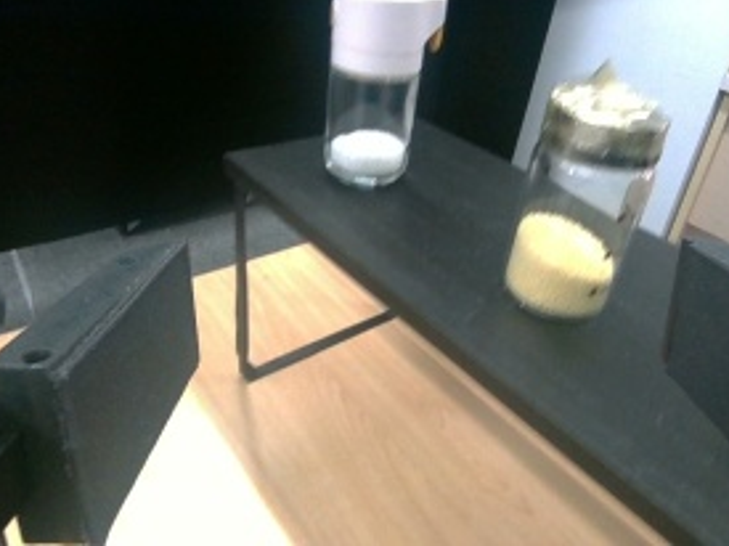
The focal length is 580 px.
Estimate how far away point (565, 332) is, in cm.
29.0
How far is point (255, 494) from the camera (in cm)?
47.4
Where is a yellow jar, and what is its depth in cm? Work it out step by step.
Location: (581, 208)
Edges: (546, 317), (621, 79)
Size in the image = √((621 − 546)² + (317 − 79)²) = 250 px
Real size ≈ 12.1 cm
Depth = focal length × real size / size in the image = 580 × 12.1 / 250 = 28.1 cm
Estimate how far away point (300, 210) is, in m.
0.375
